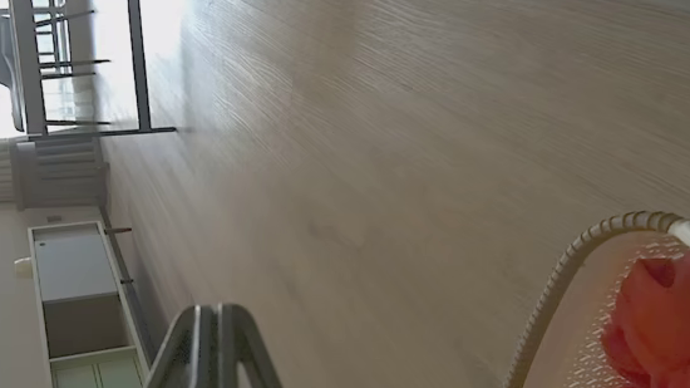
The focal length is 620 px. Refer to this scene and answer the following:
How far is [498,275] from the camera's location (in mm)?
715

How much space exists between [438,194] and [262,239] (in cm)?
64.2

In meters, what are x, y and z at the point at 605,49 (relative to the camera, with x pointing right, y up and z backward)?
(0.211, 0.119, -0.577)

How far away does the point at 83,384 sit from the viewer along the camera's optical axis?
77.26 inches

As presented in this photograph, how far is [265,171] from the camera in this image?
1.305 metres

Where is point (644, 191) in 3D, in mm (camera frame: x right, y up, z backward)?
(234, 1, -556)

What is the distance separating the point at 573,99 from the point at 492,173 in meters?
0.126

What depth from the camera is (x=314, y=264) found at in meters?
1.134

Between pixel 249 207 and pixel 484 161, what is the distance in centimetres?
79.1

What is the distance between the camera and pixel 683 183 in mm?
526

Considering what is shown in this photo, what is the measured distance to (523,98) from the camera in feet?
2.165

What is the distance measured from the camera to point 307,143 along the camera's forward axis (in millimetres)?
1112

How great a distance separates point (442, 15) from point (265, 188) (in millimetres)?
652

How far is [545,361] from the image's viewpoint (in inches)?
17.80

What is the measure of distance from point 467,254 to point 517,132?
0.523ft

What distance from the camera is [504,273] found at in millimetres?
708

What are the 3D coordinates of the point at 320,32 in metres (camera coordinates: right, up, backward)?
(-0.043, 0.262, -1.028)

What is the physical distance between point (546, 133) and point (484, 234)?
0.138m
